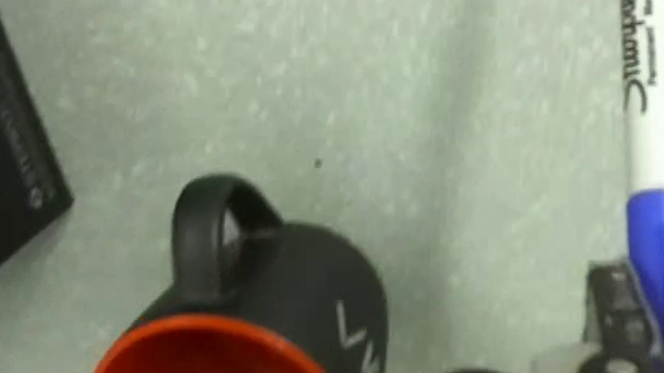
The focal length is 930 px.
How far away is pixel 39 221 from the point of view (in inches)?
14.44

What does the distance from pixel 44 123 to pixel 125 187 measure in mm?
38

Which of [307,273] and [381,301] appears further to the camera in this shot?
[381,301]

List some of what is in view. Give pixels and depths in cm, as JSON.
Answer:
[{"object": "pen", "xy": [653, 32], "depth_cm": 17.0}]

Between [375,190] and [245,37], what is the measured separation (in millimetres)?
72

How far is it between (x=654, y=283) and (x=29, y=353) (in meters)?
0.332

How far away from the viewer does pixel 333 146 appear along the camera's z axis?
0.349m

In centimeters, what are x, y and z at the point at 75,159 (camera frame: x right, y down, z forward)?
(-9.6, -1.0, 38.0)

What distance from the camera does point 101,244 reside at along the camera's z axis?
15.48 inches

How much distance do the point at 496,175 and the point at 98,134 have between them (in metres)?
0.152

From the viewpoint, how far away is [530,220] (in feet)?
1.116

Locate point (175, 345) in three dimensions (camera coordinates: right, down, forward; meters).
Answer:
(-0.051, 0.053, 0.319)

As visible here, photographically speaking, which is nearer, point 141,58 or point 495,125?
point 495,125

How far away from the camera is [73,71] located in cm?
36.5

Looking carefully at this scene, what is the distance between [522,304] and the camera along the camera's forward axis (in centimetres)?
35.5

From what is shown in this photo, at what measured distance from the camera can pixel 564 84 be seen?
0.317 metres

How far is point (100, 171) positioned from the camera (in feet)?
1.245

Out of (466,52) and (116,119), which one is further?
(116,119)
